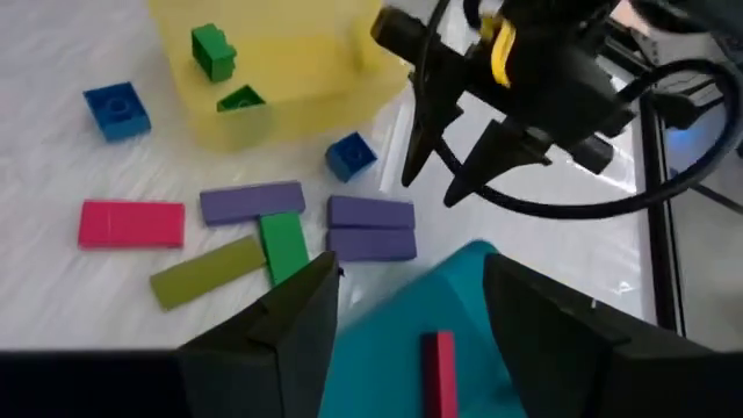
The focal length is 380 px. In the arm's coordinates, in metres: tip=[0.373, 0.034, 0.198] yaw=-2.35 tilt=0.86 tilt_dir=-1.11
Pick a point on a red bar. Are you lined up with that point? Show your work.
Red bar: at (438, 372)
Going straight down, the gripper lands at: (292, 342)
Error right in the image ≈ 0.109 m
Error up in the image ≈ -0.019 m
Image right, in the arm's axes = (cos(yaw), sin(yaw)) = (cos(-2.35), sin(-2.35)) = (-0.703, -0.711)
Image up, in the arm's axes = (-sin(yaw), cos(yaw)) = (0.711, -0.703)
Move = error right * image right + error up * image up = 0.109 * (-0.703, -0.711) + (-0.019) * (0.711, -0.703) = (-0.090, -0.064) m
New position = tip + move = (0.373, 0.034) + (-0.090, -0.064) = (0.283, -0.030) m
Distance to move = sqrt((-0.090)^2 + (-0.064)^2) = 0.110 m
Lined up (within 0.02 m)? 0.110 >= 0.02, so no
